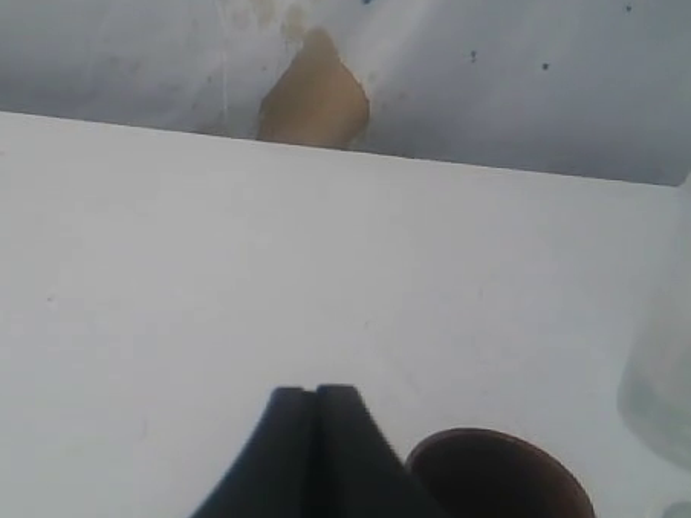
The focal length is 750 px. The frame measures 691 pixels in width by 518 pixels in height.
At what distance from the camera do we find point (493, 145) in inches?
30.55

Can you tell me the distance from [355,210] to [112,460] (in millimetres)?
324

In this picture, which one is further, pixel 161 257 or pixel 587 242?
pixel 587 242

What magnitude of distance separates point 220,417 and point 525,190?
0.413 meters

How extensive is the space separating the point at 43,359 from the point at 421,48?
1.549 feet

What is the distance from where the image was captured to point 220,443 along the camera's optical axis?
37.2 centimetres

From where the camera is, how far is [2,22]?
2.337ft

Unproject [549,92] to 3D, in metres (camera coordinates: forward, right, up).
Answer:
(0.746, 0.199, 0.163)

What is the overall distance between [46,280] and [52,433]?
138mm

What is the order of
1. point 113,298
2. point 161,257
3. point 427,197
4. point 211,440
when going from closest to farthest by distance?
point 211,440, point 113,298, point 161,257, point 427,197

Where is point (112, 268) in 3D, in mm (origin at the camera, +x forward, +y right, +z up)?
(494, -155, -6)

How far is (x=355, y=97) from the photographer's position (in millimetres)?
749

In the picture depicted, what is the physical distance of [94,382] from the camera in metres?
0.397

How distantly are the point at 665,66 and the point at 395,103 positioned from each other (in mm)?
255

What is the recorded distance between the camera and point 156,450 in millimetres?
363

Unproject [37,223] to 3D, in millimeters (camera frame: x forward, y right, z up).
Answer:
(531, -222, 25)

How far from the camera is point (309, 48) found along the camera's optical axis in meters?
0.723

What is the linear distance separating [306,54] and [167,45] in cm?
13.7

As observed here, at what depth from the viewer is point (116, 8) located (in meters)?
0.704

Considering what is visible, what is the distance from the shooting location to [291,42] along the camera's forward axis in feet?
2.361

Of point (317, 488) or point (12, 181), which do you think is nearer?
point (317, 488)

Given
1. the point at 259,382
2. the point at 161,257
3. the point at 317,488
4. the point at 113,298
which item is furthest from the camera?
the point at 161,257

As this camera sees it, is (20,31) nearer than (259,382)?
No
